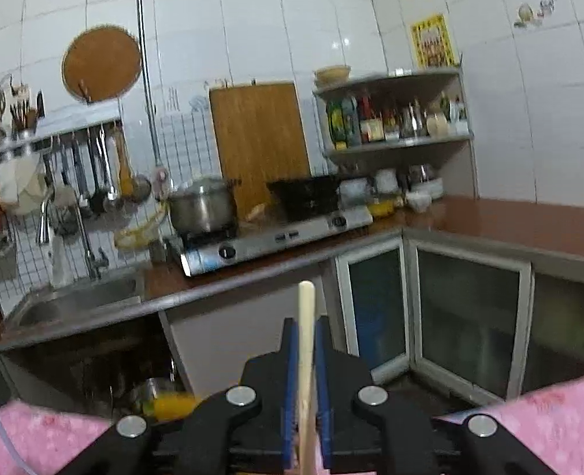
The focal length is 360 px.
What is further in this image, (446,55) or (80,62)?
(446,55)

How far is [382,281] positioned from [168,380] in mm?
903

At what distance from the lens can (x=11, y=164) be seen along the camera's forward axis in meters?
1.049

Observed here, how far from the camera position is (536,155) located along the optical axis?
1.225 meters

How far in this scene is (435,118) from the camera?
1.476 meters

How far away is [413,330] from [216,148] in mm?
1169

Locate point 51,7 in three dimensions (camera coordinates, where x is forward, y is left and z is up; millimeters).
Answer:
(1100, 1127, 1056)

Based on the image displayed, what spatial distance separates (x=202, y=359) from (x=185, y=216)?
481 millimetres

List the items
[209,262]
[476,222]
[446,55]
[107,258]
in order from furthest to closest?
[446,55]
[107,258]
[476,222]
[209,262]

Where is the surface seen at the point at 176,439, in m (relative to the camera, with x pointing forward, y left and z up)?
(0.070, 0.027, -0.047)

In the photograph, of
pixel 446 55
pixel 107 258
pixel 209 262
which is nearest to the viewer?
pixel 209 262

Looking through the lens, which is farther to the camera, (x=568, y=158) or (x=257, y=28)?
(x=257, y=28)

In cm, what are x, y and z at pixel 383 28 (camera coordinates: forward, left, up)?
(180.9, -53.6, 125.1)

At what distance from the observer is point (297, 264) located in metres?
1.132

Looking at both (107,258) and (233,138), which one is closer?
(107,258)

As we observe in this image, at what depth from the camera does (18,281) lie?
1.235 meters

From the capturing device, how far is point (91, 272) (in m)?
1.267

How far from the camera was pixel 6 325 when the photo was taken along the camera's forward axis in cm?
88.9

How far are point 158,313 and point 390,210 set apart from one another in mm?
1054

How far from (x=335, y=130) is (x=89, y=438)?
1664mm

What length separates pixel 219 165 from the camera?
1.573 metres

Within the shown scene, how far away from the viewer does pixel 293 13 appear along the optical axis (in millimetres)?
1611

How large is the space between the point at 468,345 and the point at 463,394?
207 mm
